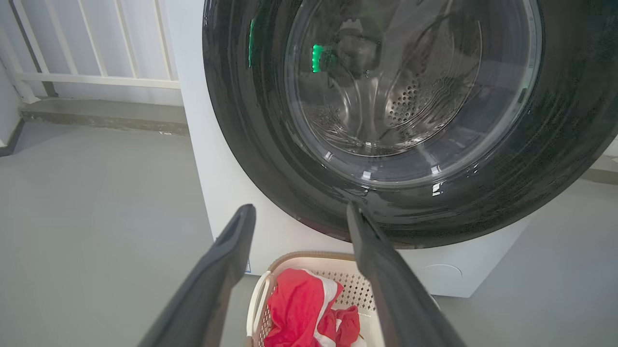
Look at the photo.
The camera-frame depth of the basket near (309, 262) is 46.1 cm.
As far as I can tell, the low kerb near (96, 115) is 105.5 cm from the camera.
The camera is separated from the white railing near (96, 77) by 103.6 cm.
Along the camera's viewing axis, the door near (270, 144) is 32.5 cm out.
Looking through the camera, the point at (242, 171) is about 37.8 cm away.
